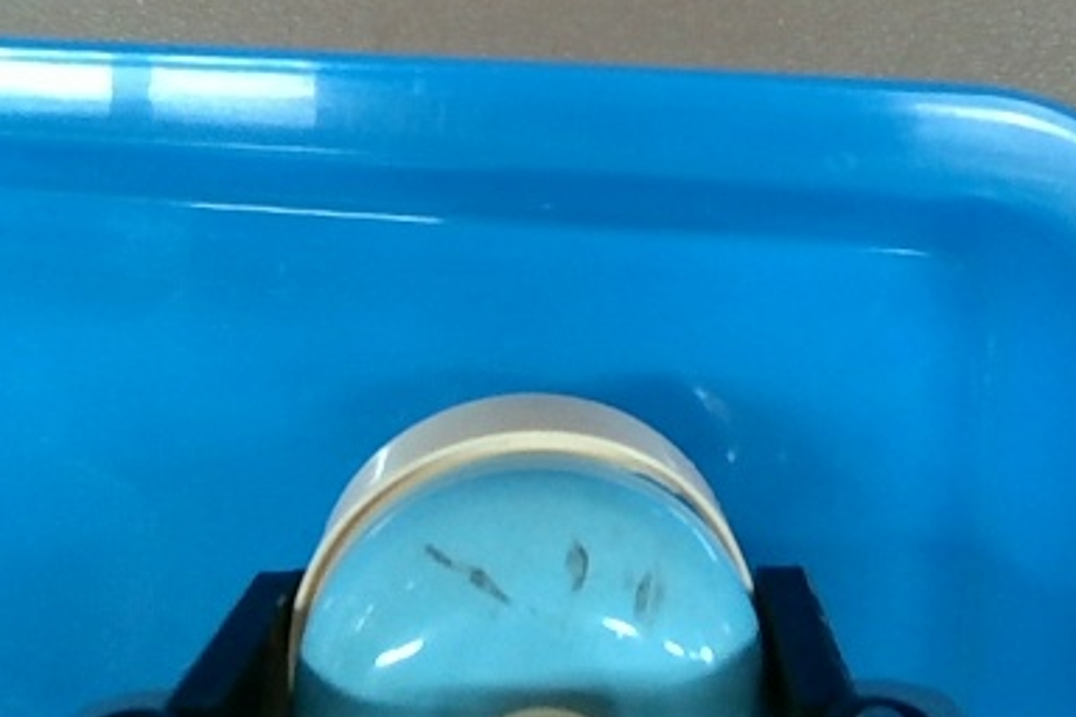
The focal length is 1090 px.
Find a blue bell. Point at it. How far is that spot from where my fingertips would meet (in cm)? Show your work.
Where the fingertips would meet: pixel (529, 612), depth ≈ 16.4 cm
Blue bell: pixel (530, 662), depth ≈ 11.9 cm
Ahead = object depth - fingertip depth = 11.9 - 16.4 = -4.5 cm
Right of the fingertips ≈ 0.3 cm
Down from the fingertips ≈ -1.1 cm
Distance = sqrt(ahead^2 + right^2 + down^2) = sqrt((-4.5)^2 + 0.3^2 + (-1.1)^2) = 4.6 cm
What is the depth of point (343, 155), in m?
0.143
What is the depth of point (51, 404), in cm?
18.4
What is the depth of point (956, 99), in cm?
13.2
